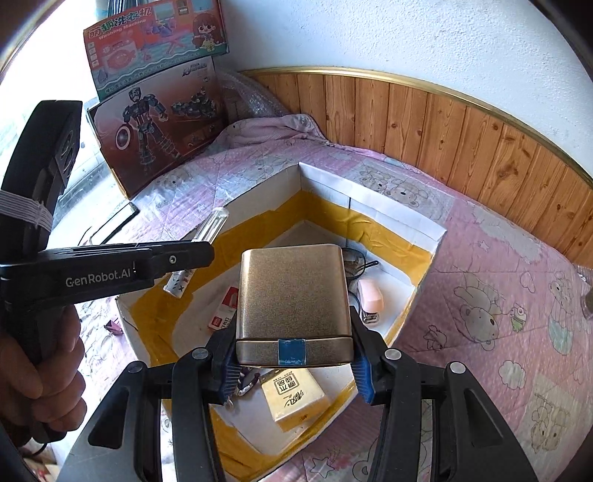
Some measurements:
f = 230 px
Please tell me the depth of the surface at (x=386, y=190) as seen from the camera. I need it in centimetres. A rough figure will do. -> I'd say 45 centimetres.
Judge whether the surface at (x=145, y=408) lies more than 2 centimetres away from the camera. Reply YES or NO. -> YES.
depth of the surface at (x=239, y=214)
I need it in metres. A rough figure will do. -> About 0.28 metres from the camera.
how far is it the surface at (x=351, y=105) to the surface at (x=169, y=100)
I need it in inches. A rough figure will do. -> It's about 21 inches.
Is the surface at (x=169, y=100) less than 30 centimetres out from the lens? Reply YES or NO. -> NO.
